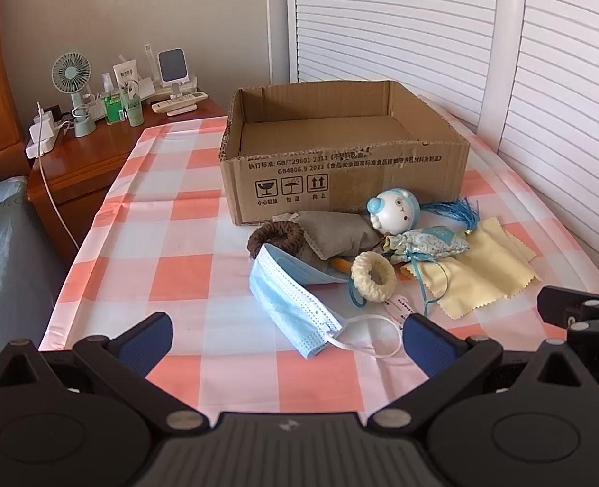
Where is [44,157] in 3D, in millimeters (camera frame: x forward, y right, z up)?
(626, -572, 187)

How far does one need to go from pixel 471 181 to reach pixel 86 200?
0.67 meters

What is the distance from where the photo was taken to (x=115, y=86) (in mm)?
687

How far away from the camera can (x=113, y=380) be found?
67mm

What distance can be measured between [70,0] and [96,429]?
1.09m

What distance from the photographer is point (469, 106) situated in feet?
1.74

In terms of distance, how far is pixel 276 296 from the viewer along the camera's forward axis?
256mm

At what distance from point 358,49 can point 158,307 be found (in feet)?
2.38

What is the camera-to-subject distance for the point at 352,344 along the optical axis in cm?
24.6

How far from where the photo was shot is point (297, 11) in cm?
87.7

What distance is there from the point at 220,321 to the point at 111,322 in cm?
9.6

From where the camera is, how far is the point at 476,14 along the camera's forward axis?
0.43 metres

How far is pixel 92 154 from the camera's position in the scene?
61.4 centimetres

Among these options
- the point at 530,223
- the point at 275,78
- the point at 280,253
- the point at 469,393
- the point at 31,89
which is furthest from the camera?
the point at 275,78

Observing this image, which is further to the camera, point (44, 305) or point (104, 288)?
point (44, 305)

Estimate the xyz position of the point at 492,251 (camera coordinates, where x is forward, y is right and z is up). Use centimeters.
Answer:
(29.1, 17.7, -0.9)

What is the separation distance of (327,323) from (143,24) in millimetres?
983

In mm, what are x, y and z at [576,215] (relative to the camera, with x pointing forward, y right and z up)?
(411, 417, 38)

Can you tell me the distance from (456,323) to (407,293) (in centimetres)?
4.8

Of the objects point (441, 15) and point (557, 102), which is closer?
point (557, 102)

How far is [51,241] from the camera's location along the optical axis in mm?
639

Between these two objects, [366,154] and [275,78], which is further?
[275,78]

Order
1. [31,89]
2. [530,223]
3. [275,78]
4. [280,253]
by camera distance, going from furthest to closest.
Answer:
[275,78], [31,89], [530,223], [280,253]
